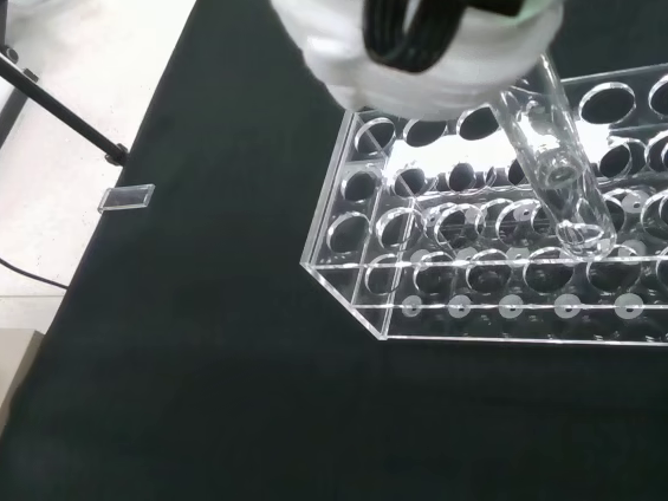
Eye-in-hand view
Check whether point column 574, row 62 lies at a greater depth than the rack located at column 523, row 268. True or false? true
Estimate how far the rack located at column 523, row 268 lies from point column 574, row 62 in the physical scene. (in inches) Somewhere around 4.9 inches.
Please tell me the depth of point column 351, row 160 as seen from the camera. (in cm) About 30.8 centimetres from the camera.
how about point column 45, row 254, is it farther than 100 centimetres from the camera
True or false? true
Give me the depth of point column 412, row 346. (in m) The depth is 0.329 metres.
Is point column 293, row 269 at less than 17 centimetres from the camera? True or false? false
